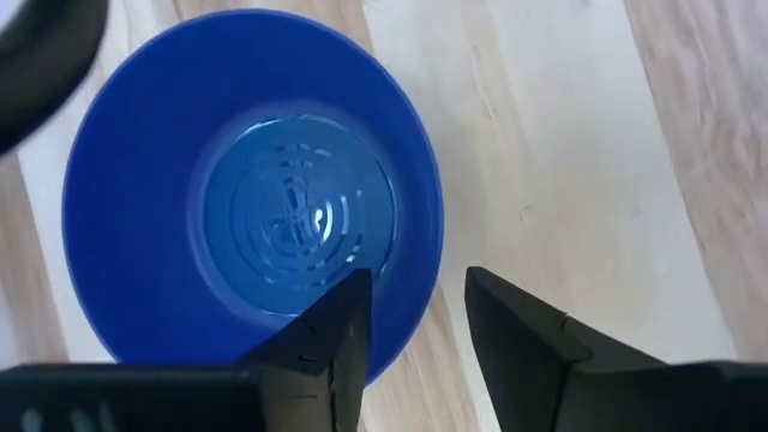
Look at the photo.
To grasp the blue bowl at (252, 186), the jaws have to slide left.
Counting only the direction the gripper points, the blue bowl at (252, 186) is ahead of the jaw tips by 6 cm.
